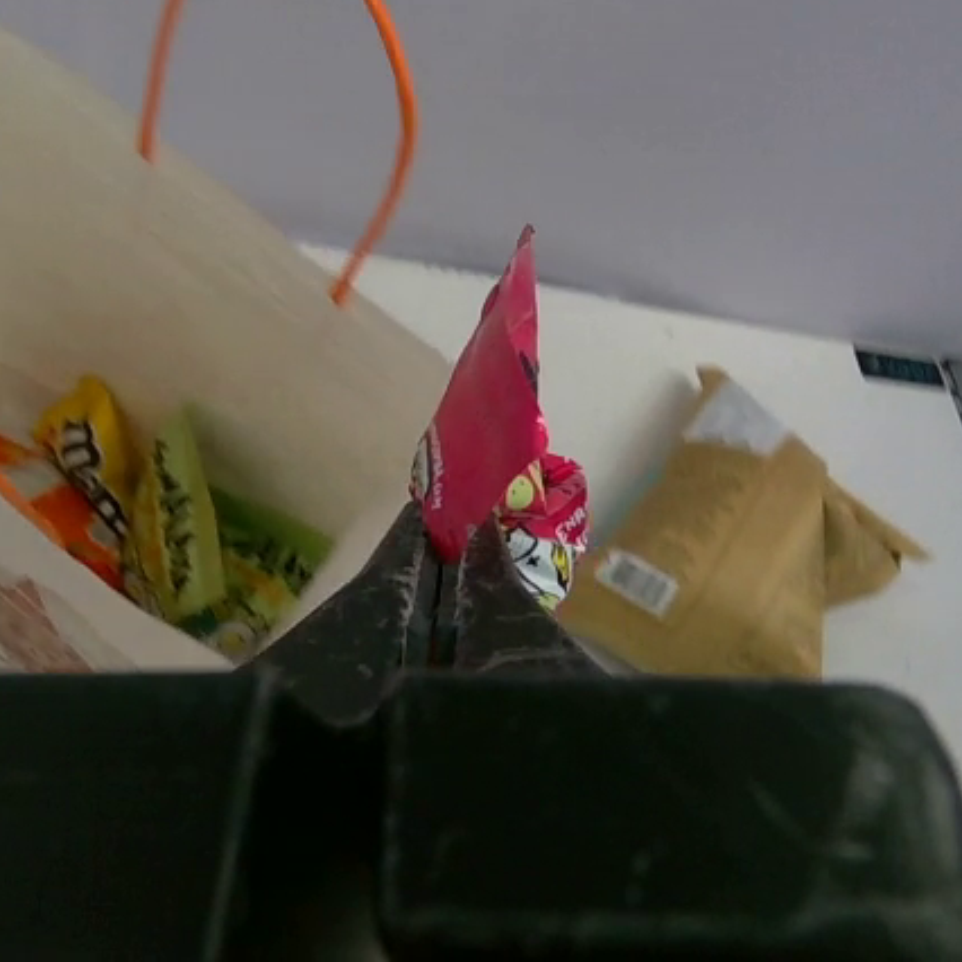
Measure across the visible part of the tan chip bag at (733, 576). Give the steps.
Physical span ~ 13.7 cm
Edges: (642, 496), (821, 655)
Apparent span = sqrt((821 - 642)**2 + (655 - 496)**2) = 239 px
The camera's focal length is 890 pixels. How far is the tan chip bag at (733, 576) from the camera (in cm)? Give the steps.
Depth = focal length * physical span / apparent span = 890 * 13.7 / 239 = 51.0 cm
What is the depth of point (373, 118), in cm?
52.3
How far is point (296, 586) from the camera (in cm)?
39.2
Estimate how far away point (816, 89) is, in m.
0.534
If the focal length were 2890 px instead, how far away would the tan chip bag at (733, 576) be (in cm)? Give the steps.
Depth = focal length * physical span / apparent span = 2890 * 13.7 / 239 = 165.7 cm
